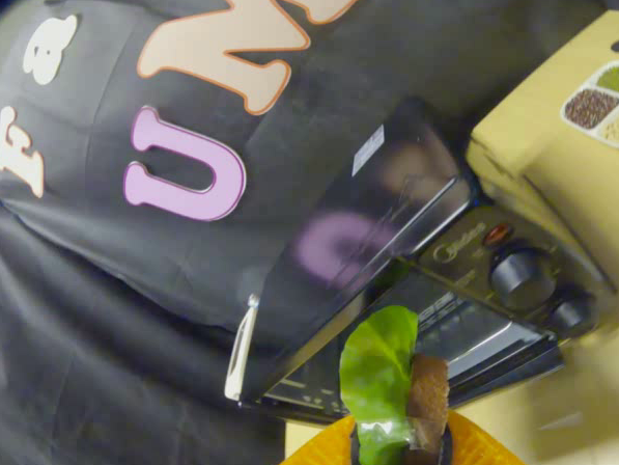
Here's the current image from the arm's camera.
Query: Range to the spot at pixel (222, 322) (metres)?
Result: The spot at pixel (222, 322) sits about 0.987 meters away.
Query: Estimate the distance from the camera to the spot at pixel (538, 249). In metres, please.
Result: About 0.158 meters from the camera.
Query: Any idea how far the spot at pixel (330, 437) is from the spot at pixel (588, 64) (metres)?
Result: I get 0.586 meters.
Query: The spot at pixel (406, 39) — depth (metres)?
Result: Roughly 0.468 meters.
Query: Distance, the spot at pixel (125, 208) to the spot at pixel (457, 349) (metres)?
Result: Looks like 0.832 meters.
